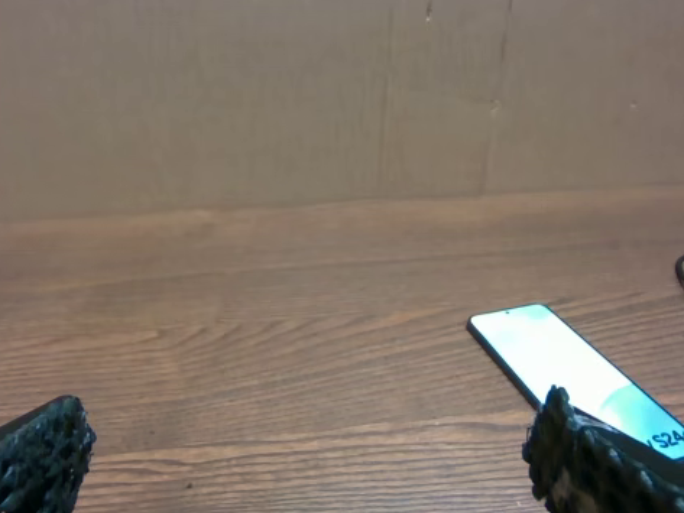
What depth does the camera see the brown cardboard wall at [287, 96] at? 22.2 in
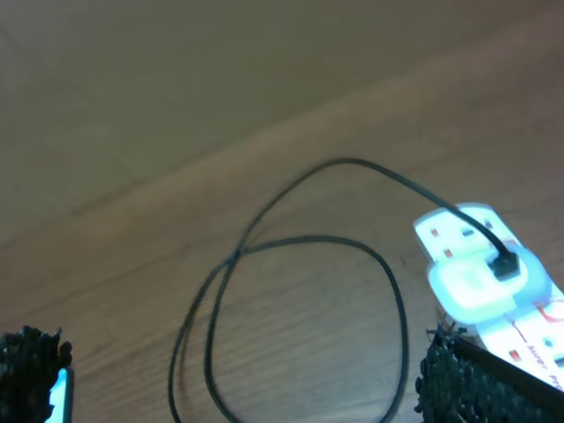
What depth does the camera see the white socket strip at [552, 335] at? 10.6 in
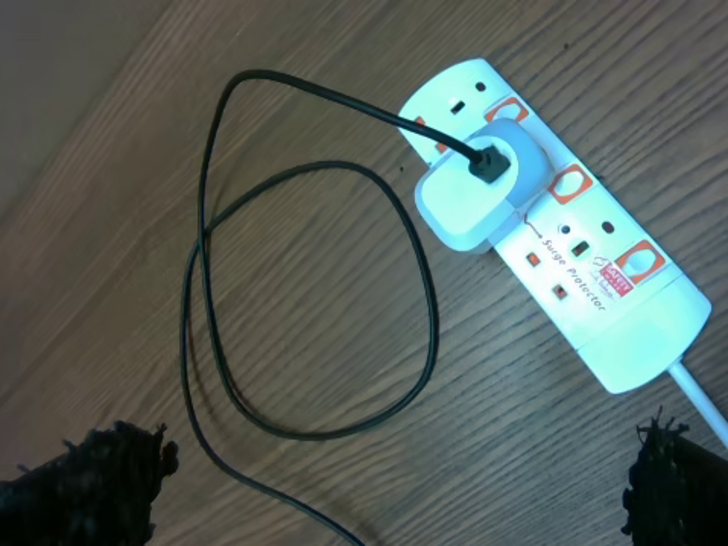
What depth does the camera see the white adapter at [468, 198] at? 9.7 in
